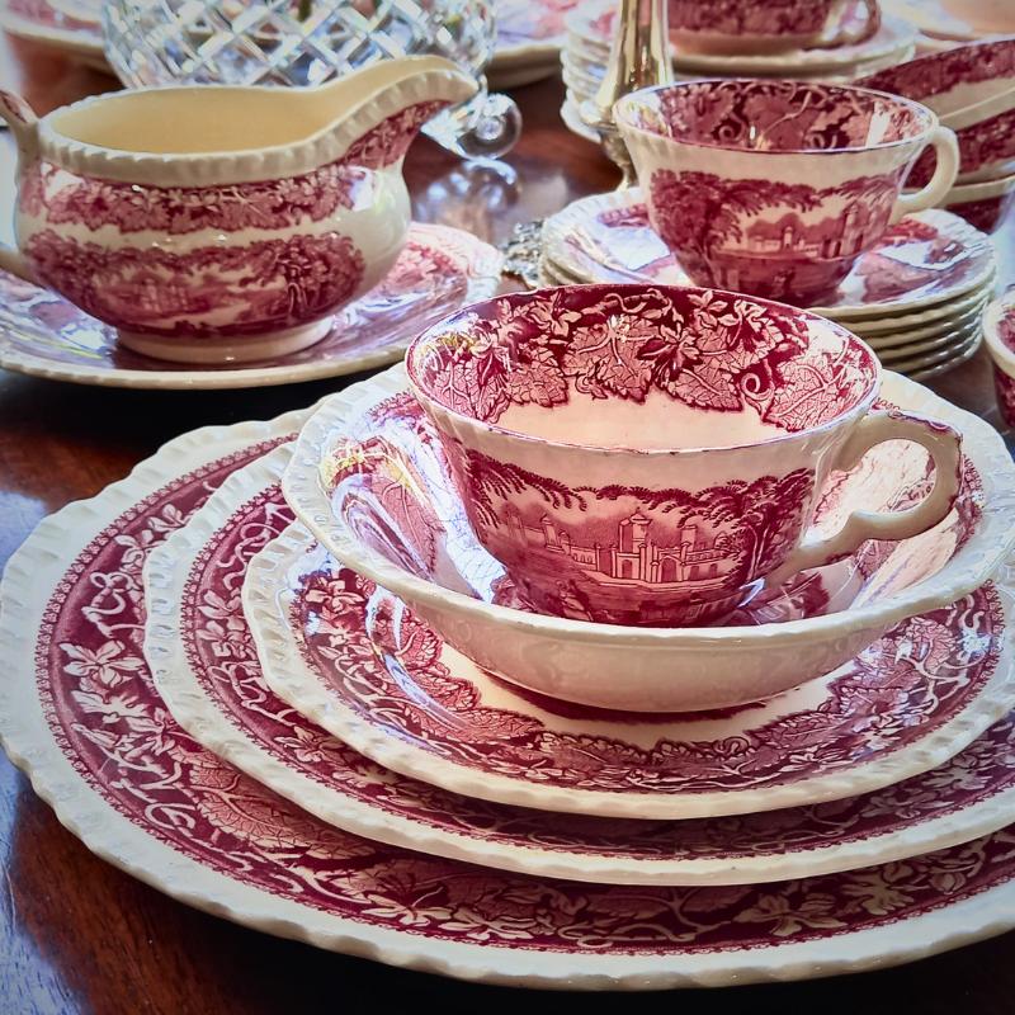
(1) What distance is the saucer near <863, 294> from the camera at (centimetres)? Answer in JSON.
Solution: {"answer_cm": 62.3}
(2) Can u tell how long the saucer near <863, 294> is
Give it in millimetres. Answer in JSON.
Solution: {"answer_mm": 137}
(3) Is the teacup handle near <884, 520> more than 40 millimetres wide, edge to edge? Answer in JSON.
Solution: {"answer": false}
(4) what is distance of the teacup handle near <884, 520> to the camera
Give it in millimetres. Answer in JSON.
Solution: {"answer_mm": 426}
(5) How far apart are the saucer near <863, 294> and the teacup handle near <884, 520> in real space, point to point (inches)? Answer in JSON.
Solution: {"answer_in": 8.2}
